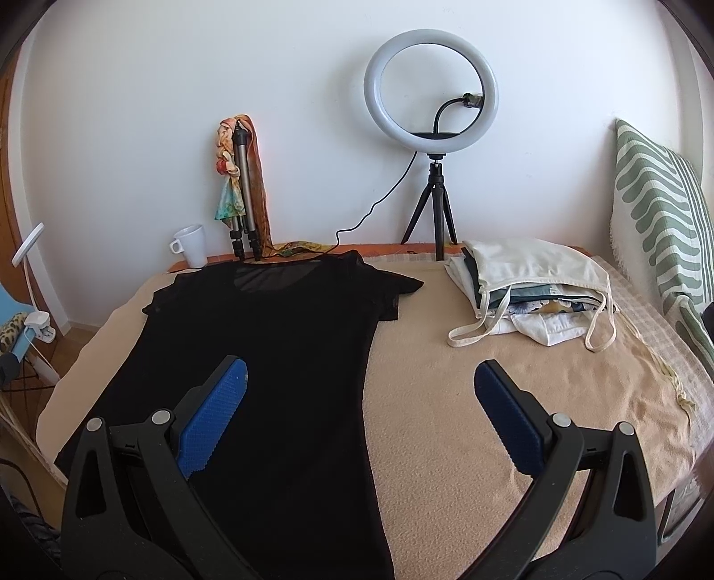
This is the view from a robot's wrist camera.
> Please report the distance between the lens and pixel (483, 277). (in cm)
33.9 cm
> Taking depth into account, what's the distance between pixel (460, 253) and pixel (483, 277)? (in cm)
24.3 cm
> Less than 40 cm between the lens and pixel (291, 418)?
yes
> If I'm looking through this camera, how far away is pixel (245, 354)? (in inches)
12.6 in
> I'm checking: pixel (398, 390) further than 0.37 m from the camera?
no
